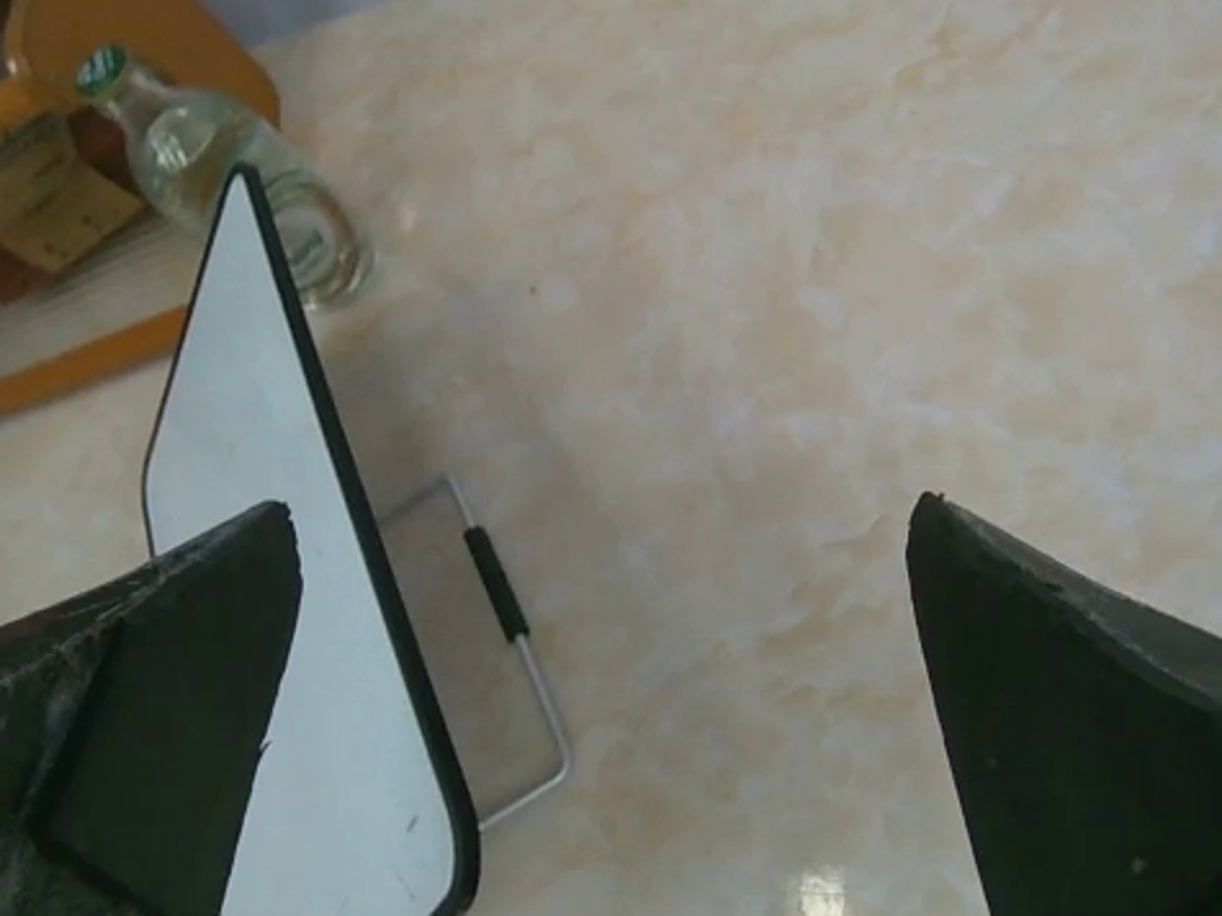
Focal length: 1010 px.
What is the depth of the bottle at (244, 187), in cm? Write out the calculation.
Real size ≈ 16.1 cm
Opposite edges: (78, 76), (367, 269)
Size in the image = √((367 − 78)² + (269 − 76)²) = 348 px
Distance from the camera = focal length × real size / size in the image = 1010 × 16.1 / 348 = 46.7 cm
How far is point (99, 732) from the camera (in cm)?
9.2
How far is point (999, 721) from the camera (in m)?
0.11
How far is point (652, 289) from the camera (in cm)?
47.6
